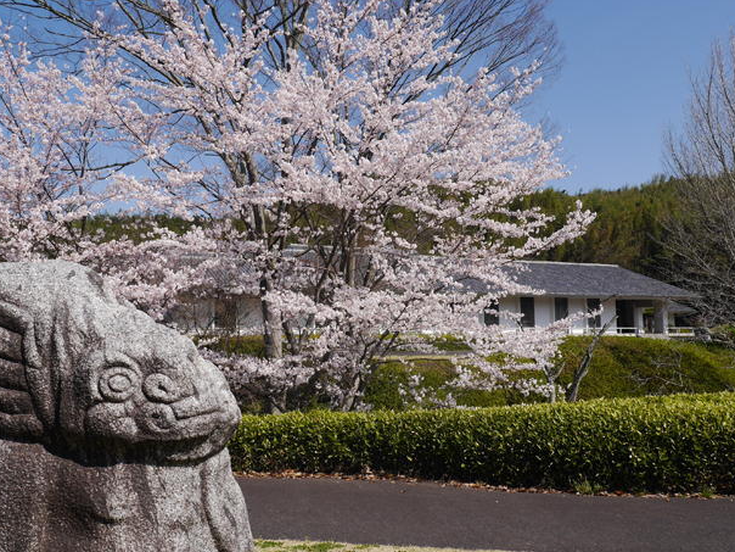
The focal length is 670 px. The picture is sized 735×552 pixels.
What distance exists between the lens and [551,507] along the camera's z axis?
803 cm

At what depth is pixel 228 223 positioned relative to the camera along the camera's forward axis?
1083cm

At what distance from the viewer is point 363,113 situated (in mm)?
9922

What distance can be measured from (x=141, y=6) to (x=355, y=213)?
723cm

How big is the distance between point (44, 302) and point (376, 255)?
25.2ft

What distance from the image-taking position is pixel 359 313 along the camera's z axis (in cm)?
916

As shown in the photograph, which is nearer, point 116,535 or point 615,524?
point 116,535

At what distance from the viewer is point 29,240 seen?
9.98 meters

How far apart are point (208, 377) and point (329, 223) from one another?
8733 mm

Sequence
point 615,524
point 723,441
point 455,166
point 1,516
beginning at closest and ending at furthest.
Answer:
1. point 1,516
2. point 615,524
3. point 723,441
4. point 455,166

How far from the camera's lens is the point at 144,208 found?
10037 mm

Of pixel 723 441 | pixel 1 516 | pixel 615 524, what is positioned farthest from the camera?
pixel 723 441

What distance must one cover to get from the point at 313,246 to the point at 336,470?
3.48 meters

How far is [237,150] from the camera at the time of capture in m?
10.2

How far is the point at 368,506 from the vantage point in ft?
26.5

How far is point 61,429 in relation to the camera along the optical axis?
280 centimetres

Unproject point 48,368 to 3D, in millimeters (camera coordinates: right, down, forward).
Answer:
(-1326, 383, 2819)

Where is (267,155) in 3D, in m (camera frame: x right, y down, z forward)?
(-1.55, -1.87, 10.38)

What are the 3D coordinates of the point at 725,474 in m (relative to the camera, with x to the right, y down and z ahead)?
(4.70, 2.60, 8.75)

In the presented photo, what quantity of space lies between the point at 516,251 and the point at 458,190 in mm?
1447

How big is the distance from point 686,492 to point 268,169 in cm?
854

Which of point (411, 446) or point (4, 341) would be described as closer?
point (4, 341)

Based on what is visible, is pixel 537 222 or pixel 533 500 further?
pixel 537 222
